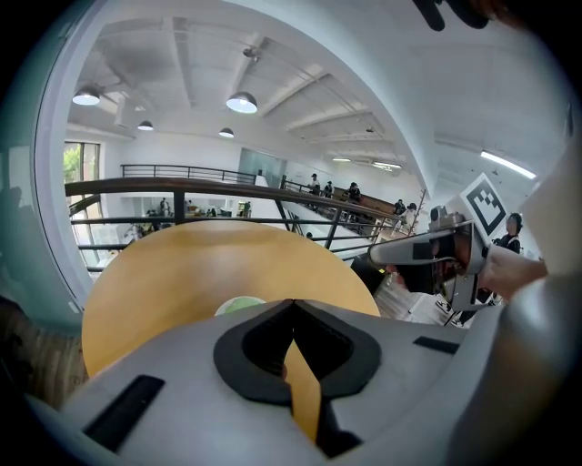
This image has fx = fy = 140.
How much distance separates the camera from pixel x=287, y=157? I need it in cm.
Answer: 622.9cm.
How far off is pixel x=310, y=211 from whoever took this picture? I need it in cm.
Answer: 507.9cm.
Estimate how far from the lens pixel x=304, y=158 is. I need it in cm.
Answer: 650.4cm.
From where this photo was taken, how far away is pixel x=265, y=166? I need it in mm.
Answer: 6257mm.
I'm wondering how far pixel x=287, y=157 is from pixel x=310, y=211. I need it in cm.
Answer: 323.9cm.
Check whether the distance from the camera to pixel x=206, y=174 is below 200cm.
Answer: No.
